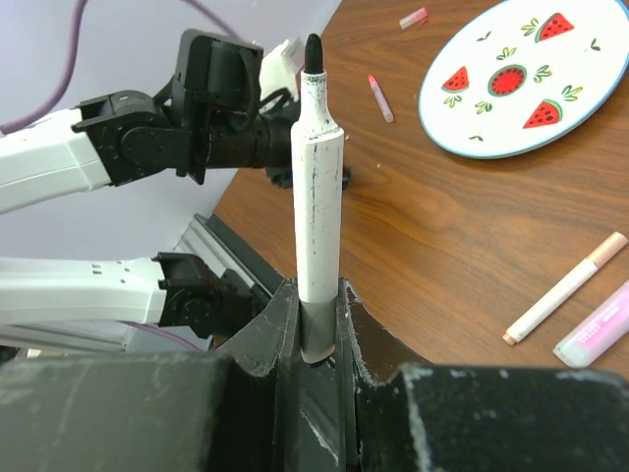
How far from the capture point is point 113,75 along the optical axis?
58.4 centimetres

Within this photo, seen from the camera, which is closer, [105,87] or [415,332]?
[415,332]

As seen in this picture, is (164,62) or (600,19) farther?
(164,62)

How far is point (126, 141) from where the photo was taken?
0.310 m

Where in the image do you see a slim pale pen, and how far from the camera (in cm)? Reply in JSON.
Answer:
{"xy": [560, 300], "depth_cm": 31.1}

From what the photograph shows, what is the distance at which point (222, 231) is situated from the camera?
688mm

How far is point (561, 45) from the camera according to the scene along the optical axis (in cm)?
38.6

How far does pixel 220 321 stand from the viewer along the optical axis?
0.470 metres

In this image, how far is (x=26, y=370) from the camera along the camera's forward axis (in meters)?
0.034

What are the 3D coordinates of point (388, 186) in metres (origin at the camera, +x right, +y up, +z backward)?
(0.082, 0.069, -0.477)

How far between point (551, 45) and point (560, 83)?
0.051 metres

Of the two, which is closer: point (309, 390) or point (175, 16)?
point (309, 390)

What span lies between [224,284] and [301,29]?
0.506 metres

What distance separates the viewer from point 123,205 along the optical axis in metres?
0.673

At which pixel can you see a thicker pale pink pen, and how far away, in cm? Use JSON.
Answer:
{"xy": [596, 334], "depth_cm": 28.2}

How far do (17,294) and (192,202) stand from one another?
1.363ft

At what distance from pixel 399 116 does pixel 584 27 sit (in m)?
0.210

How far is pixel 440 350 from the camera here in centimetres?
36.5

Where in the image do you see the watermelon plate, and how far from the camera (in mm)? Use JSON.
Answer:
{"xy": [491, 128], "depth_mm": 404}

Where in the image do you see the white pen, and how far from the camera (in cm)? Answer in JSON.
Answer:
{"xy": [317, 177], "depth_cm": 9.5}

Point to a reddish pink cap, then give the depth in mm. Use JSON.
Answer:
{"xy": [415, 18], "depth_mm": 546}

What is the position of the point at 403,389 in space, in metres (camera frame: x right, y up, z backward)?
(0.008, -0.014, -0.037)
